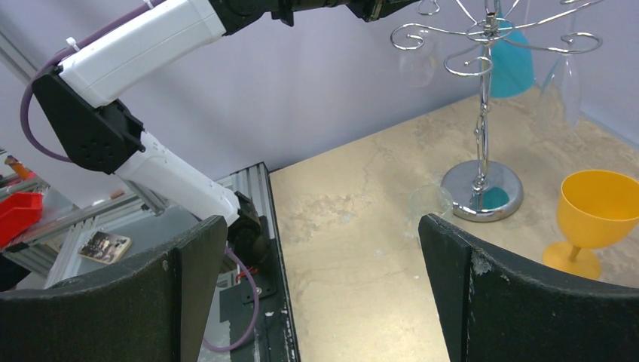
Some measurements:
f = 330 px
> Note to self: check how much farther the surface at column 399, row 197 is from the camera than the surface at column 505, row 271. A rough figure will do. Answer in a sentence.
It's 0.61 m deeper.
> Find the depth of the surface at column 562, row 197. A rough figure will do. Tell me briefly.
0.41 m from the camera.
> What's the z-distance of the surface at column 371, row 53 from the camera? A rough figure will do. Answer in a sentence.
I'd estimate 0.76 m.
